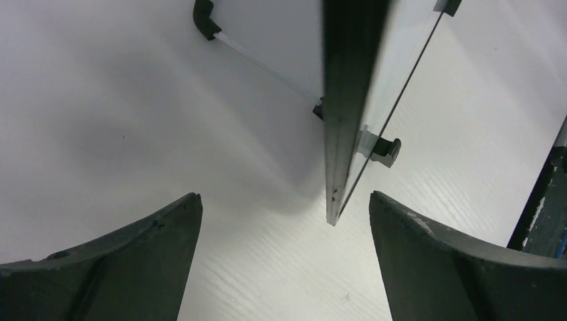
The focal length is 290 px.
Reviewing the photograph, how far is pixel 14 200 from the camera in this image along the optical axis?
0.471 feet

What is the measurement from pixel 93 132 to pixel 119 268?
111mm

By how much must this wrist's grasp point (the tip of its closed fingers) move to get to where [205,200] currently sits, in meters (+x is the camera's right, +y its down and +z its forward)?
(-0.050, 0.006, 0.031)

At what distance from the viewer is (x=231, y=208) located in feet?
0.61

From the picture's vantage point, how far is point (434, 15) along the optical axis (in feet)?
0.85

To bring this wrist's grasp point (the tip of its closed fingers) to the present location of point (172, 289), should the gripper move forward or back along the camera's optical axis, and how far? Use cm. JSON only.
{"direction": "back", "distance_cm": 4.0}

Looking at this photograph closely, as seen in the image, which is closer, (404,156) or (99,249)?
(99,249)

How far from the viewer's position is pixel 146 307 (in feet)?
0.30

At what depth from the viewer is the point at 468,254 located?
0.07m

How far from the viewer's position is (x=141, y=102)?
0.17 meters

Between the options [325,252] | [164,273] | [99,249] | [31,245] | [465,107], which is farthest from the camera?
[465,107]

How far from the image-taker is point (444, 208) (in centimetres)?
26.4

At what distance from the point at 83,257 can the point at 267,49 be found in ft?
0.55

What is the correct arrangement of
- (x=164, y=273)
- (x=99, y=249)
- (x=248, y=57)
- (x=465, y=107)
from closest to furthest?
1. (x=99, y=249)
2. (x=164, y=273)
3. (x=248, y=57)
4. (x=465, y=107)

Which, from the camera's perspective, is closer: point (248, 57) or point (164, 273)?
point (164, 273)

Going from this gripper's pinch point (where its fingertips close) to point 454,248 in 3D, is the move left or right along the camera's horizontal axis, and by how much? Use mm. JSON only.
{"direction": "right", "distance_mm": 46}

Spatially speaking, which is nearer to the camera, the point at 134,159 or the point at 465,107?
the point at 134,159

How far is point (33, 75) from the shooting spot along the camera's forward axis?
148 mm

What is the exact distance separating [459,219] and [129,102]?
290mm

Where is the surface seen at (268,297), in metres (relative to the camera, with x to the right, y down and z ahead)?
(-0.013, 0.092, 0.195)

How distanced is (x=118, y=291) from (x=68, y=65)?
0.14m

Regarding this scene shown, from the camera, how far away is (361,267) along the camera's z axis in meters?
0.23

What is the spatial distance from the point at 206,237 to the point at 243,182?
4.1cm

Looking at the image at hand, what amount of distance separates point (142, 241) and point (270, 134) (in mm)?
122

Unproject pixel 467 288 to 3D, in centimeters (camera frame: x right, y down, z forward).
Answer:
(4.1, 2.9, 6.5)

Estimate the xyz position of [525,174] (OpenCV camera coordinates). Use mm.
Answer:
(263, 14, 317)

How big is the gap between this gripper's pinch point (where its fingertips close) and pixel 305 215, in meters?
0.06
